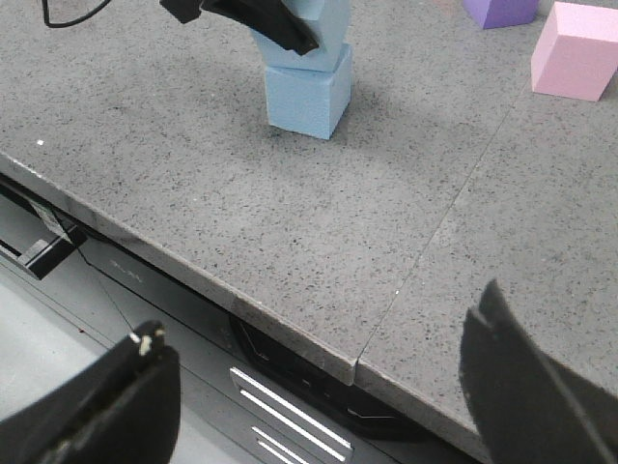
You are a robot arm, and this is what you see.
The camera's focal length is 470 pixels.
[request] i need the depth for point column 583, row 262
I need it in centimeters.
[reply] It's 34.5 cm away.
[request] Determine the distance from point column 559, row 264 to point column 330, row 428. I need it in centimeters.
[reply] I'd say 29.7 cm.
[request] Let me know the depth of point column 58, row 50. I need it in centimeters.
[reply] About 52.1 cm from the camera.
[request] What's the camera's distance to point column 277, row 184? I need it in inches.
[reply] It's roughly 15.6 in from the lens.
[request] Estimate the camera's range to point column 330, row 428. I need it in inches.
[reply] The camera is 20.1 in from point column 330, row 428.
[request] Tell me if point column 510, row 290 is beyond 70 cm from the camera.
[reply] no
